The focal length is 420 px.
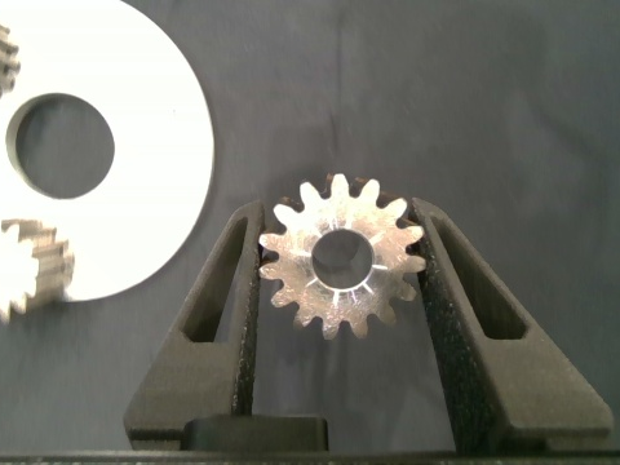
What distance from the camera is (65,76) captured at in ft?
0.605

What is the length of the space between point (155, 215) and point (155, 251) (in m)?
0.017

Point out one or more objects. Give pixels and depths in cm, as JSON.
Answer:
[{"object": "disc", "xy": [156, 142], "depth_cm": 18.9}]

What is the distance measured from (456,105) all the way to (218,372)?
171 mm

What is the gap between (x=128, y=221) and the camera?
0.629ft

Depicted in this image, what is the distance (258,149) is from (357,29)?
0.232ft

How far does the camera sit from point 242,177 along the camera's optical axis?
19.7 centimetres

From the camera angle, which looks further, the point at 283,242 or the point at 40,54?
the point at 40,54

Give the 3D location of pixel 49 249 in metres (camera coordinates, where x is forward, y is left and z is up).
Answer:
(0.181, 0.115, -0.008)

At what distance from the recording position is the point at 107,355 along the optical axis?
20.5cm

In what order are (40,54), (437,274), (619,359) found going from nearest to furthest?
(437,274), (40,54), (619,359)

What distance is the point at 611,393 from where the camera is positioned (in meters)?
0.209

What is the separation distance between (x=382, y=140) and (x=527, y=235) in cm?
8.2

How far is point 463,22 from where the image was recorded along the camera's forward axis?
0.630 feet

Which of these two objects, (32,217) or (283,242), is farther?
(32,217)

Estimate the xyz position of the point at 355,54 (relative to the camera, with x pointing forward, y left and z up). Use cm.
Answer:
(19.3, -2.1, 8.1)

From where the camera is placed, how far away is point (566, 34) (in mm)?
193

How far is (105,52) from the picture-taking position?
0.184m
